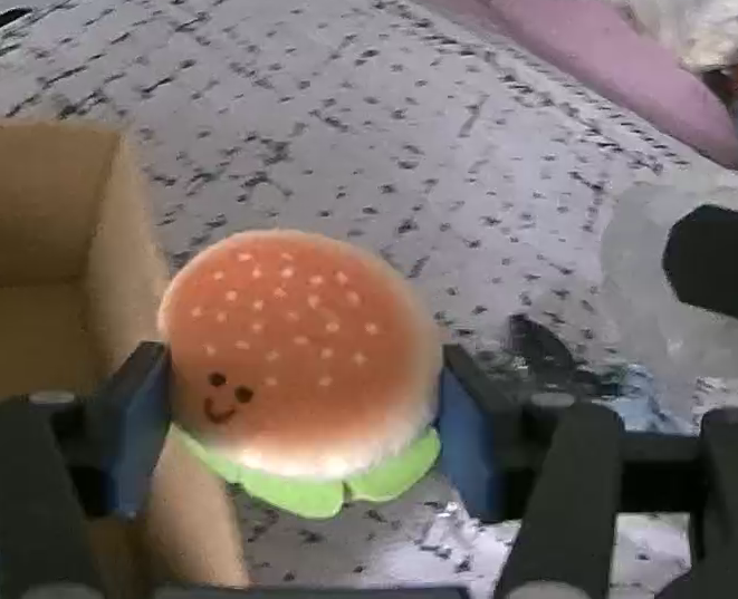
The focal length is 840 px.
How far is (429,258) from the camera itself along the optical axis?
0.455 m

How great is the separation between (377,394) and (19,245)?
0.232m

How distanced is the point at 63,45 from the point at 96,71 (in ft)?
0.095

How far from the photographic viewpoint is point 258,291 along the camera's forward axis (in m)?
0.140

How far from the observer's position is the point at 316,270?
0.142 meters

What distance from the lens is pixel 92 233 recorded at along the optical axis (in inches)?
12.73

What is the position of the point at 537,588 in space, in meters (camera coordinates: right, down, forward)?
(0.015, 0.025, 0.068)

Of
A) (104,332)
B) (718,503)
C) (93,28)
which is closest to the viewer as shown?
(718,503)

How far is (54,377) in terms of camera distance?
31.7cm

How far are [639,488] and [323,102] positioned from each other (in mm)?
430

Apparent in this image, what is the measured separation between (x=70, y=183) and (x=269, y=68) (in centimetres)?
22.8

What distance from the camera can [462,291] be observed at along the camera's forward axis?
448 mm

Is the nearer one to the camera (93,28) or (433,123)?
(93,28)

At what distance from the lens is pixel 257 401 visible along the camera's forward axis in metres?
0.134

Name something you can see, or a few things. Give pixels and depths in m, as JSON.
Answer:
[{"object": "patterned bedspread", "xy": [372, 90], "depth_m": 0.523}, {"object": "plush burger toy", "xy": [299, 370], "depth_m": 0.134}]

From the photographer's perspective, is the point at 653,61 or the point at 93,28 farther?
the point at 653,61

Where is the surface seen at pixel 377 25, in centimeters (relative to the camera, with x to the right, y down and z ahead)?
(0.8, -19.4, 56.7)

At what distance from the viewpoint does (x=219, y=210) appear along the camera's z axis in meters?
0.419
